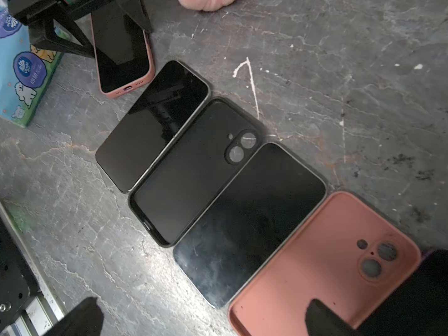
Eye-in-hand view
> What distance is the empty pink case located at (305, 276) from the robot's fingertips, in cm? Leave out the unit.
12.5
